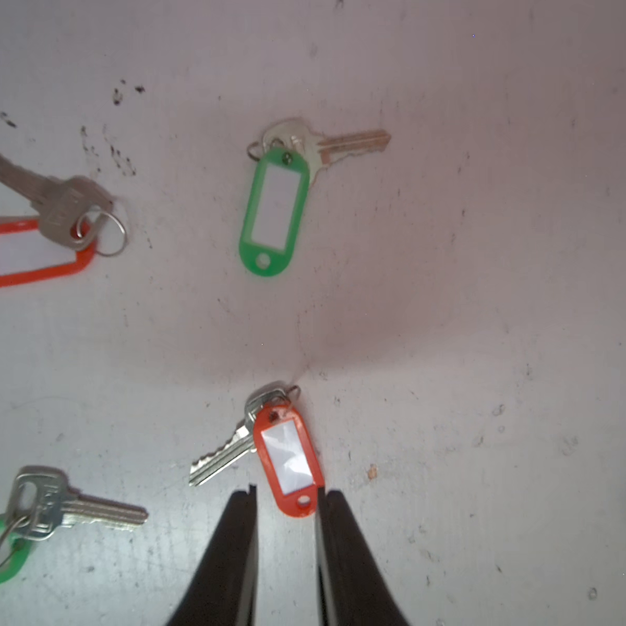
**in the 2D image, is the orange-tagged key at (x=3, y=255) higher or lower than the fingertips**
Higher.

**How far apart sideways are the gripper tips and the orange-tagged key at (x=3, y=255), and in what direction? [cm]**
Left by 11.3 cm.

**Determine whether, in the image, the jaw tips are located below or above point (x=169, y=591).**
Above.

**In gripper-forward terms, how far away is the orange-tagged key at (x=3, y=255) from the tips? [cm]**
6.6 cm.

